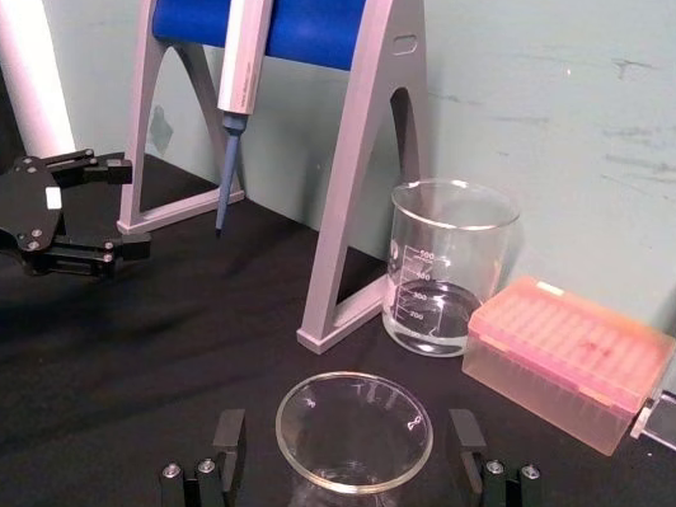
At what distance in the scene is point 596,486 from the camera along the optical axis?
299 millimetres

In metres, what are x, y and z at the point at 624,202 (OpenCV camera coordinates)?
(0.200, -0.035, 0.355)

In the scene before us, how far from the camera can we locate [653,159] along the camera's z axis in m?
0.335

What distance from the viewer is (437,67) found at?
416mm

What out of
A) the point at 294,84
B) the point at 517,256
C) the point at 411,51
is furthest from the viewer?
the point at 294,84

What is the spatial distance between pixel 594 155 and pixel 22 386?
0.433 metres

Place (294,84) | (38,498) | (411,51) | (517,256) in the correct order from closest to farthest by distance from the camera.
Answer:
(38,498), (411,51), (517,256), (294,84)

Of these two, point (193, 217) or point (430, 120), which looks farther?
point (193, 217)

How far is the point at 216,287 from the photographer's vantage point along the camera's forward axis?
46.4 centimetres

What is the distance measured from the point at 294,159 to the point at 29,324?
1.028ft

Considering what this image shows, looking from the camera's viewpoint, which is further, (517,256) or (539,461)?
(517,256)

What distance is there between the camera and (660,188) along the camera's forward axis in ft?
1.108

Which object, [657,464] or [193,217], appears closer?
[657,464]

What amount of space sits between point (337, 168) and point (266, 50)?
0.384 ft

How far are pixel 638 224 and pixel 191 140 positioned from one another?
0.562 metres

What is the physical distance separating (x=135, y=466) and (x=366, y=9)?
1.034 feet

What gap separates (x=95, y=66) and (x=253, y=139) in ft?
1.337

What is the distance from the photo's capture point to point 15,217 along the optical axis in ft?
0.989

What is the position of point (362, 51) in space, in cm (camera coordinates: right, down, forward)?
(1.6, -13.0, 32.5)

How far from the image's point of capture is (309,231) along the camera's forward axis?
0.576 metres

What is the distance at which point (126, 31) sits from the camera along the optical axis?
0.721 metres

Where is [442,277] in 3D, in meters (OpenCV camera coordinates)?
(0.075, 0.017, 0.362)

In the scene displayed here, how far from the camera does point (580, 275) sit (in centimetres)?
39.2
